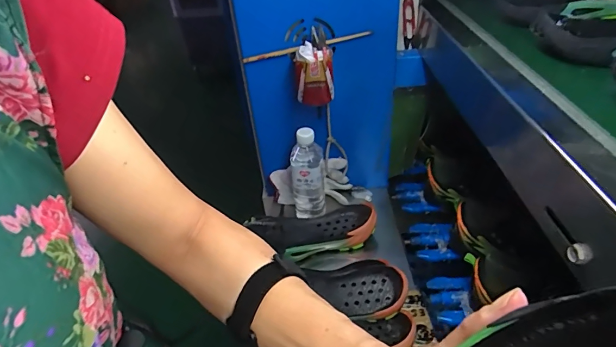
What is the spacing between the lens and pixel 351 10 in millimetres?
793

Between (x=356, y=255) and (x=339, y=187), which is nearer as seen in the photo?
(x=356, y=255)

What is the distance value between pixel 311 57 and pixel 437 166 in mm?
398

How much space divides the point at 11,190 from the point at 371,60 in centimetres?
71.8

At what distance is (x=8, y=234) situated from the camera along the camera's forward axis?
16.8 centimetres

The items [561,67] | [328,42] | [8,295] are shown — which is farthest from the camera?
[328,42]

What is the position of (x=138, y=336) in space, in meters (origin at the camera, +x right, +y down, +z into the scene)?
(-0.131, 0.126, 0.304)

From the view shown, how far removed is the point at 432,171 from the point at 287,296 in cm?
65.4

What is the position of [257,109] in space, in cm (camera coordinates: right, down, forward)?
(-10.2, -13.0, 79.9)

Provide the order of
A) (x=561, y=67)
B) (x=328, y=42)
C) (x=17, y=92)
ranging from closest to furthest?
(x=17, y=92) → (x=561, y=67) → (x=328, y=42)

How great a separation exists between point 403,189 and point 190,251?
67.4 cm

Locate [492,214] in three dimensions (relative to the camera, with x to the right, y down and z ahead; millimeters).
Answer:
(333, 73, 708)

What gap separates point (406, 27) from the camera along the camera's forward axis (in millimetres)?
729

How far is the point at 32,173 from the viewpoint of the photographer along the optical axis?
193 mm

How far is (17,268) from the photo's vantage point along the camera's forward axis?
0.166 m

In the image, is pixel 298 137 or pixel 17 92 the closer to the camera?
pixel 17 92

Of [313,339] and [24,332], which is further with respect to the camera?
[313,339]

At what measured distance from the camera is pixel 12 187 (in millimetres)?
178

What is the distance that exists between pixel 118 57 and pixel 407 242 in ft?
2.236

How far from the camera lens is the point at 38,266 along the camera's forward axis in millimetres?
176

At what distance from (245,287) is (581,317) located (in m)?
0.232

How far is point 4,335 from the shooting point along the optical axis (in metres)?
0.155

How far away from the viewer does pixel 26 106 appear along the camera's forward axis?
0.636 ft
